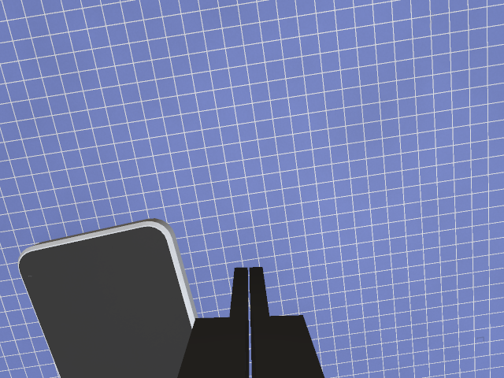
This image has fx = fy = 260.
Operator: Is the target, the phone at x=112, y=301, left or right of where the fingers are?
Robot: left
